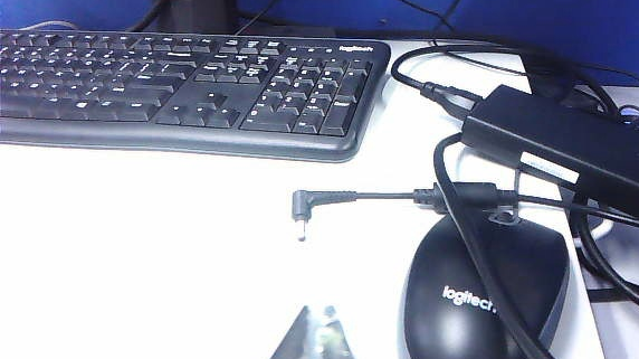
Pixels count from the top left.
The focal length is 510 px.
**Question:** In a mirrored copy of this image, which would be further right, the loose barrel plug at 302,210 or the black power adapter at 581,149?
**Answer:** The loose barrel plug.

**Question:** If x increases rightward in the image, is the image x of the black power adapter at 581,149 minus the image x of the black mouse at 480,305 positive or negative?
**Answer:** Positive.

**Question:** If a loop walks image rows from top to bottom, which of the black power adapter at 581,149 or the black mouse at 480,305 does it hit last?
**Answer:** The black mouse.

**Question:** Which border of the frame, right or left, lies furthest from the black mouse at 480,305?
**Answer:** Left.

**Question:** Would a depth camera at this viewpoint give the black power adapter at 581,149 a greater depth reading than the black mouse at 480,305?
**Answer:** Yes.

